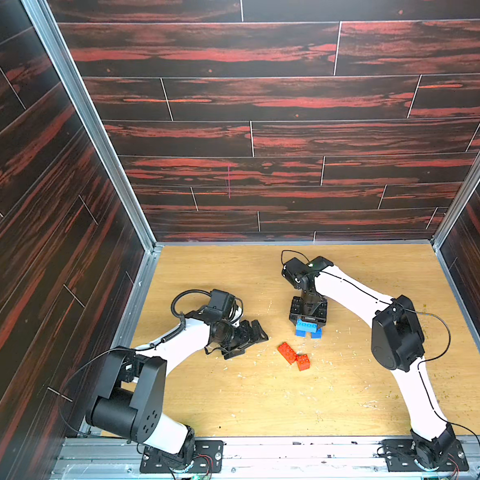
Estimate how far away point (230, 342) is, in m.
0.78
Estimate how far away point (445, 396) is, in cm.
85.1
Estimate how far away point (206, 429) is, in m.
0.80
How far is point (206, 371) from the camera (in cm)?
90.1
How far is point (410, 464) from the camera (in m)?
0.74
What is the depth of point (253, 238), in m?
1.25
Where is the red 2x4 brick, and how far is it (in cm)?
(289, 354), 91.0 cm
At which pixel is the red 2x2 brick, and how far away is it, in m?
(304, 362), 0.874 m
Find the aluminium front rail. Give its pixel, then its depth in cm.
(338, 463), 74.8 cm
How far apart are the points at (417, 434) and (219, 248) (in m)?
0.90
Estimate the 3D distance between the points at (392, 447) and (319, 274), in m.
0.49
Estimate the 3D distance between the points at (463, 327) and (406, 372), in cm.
52.1
